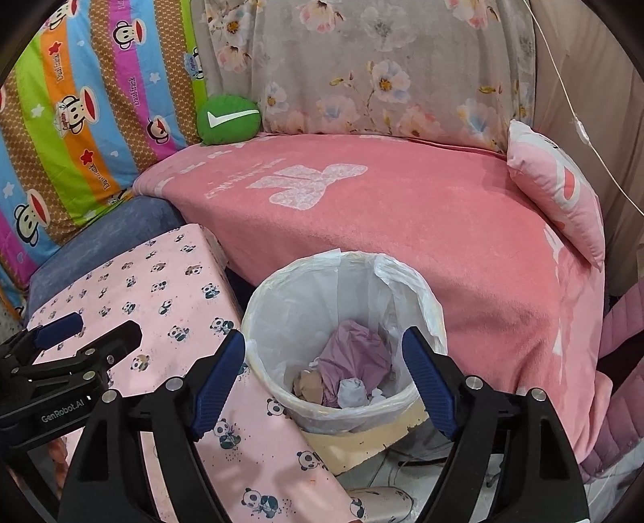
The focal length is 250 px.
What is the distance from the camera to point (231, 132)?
3.579 ft

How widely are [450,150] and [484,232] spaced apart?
0.514 metres

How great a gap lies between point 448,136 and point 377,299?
71.8cm

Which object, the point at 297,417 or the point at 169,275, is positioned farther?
the point at 169,275

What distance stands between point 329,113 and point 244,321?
0.967 meters

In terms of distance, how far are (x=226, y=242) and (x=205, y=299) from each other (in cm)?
27.7

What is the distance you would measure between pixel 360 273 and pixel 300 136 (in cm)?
86.6

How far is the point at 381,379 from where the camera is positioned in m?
0.396

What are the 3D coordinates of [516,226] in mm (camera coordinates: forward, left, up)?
(367, -367, 69)

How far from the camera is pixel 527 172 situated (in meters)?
0.369

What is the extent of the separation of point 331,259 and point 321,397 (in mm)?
236

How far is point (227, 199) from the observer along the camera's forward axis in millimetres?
536

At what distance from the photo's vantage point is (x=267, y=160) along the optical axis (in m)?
0.750

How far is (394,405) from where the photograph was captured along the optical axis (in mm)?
197

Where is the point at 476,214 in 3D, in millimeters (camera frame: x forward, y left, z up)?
(403, -291, 91)

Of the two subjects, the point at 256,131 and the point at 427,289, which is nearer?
the point at 427,289

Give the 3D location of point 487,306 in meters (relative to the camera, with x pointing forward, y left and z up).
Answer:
(0.283, -0.225, -0.059)

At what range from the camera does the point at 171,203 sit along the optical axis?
29.94 inches

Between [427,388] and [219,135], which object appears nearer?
[427,388]

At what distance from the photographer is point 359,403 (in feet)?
1.152

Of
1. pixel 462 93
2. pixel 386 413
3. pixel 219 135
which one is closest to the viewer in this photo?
pixel 386 413

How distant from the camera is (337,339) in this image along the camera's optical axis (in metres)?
0.428

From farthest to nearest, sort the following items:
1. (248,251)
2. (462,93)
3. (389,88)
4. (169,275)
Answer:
(389,88), (462,93), (248,251), (169,275)
